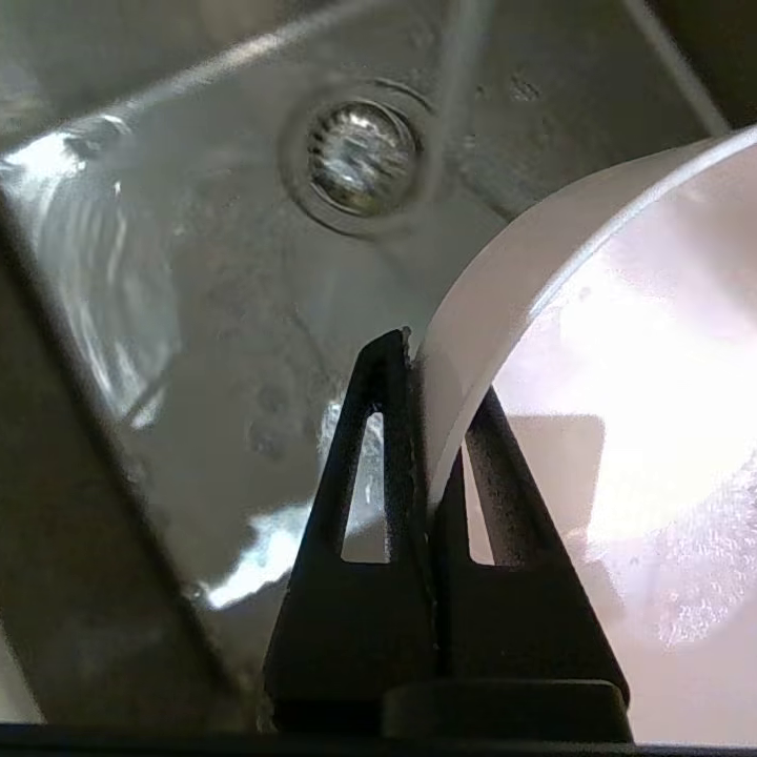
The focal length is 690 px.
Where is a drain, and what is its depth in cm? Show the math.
Pixel: (352, 148)
Edges: (282, 148), (421, 165)
Span in pixels = sqrt((421 - 282)**2 + (165 - 148)**2) = 140 px
True span ~ 9.6 cm
Depth = focal length * true span / span in pixels = 690 * 9.6 / 140 = 47.3 cm
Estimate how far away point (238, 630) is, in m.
0.41
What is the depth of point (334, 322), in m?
0.45
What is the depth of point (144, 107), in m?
0.47
